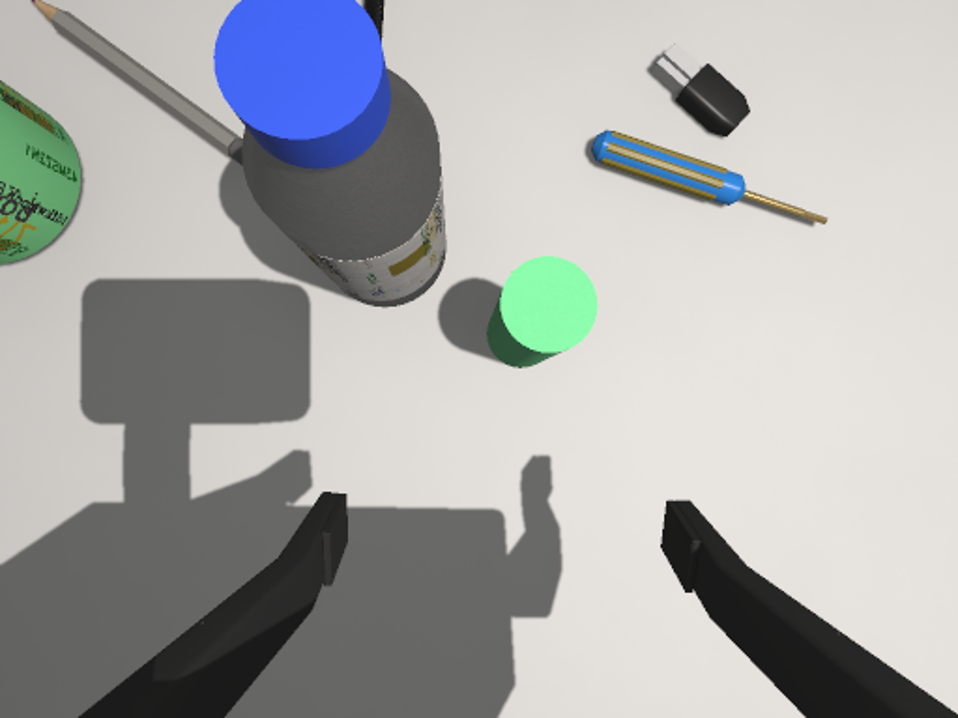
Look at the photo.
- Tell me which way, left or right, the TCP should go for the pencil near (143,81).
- Left
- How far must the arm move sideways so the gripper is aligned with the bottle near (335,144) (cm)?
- 3.3 cm left
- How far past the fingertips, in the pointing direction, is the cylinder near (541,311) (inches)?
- 1.3 in
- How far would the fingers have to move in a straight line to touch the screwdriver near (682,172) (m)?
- 0.158 m
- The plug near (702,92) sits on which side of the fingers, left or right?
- Right
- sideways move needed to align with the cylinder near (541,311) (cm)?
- 1.1 cm right
